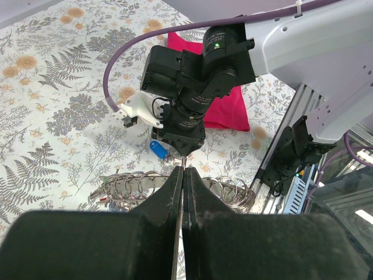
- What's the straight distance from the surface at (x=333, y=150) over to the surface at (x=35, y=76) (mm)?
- 817 millimetres
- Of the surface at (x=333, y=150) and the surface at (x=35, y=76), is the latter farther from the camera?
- No
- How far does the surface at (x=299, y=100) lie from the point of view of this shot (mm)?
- 711 millimetres
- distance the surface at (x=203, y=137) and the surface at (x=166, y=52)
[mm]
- 175 millimetres
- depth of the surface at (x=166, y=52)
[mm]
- 308 millimetres
